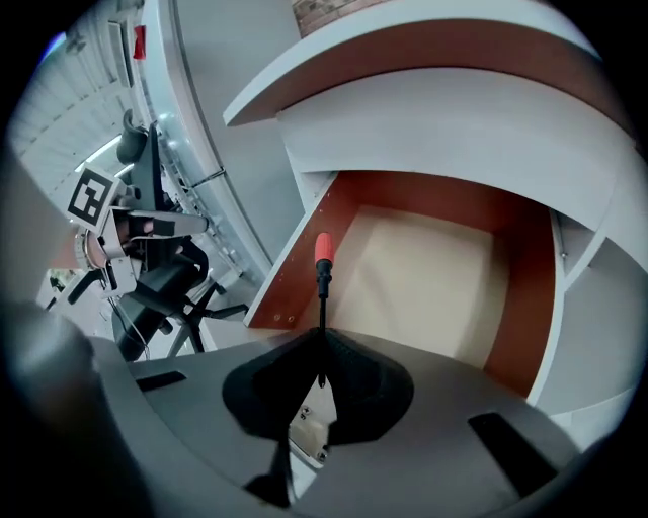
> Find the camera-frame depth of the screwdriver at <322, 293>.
Approximately 117 millimetres.
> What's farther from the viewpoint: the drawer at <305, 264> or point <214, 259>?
Point <214, 259> sits farther back.
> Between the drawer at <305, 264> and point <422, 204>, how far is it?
roughly 209 millimetres
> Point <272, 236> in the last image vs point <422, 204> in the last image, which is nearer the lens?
Closer: point <422, 204> in the last image
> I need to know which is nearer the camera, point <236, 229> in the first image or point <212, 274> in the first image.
That's point <236, 229> in the first image.
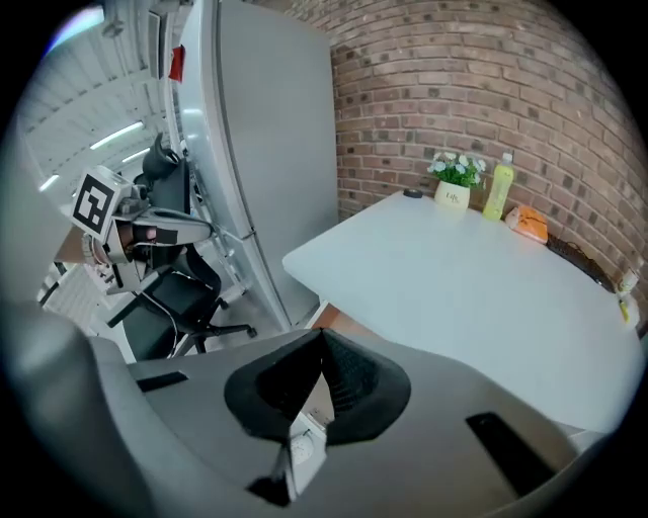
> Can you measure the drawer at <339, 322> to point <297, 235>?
Best guess: 408 millimetres.
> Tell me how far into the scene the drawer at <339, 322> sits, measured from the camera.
Around 401 millimetres.
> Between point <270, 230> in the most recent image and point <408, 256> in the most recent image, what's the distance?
I get 464 millimetres.
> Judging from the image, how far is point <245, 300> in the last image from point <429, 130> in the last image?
Best guess: 1464 millimetres.
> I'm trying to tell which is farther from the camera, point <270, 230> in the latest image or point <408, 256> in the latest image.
Point <270, 230> in the latest image is the farther one.
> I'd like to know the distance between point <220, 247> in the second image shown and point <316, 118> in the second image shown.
approx 932 millimetres
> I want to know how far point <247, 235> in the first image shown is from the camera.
Maybe 471 millimetres.
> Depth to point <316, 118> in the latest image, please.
Around 487 millimetres.
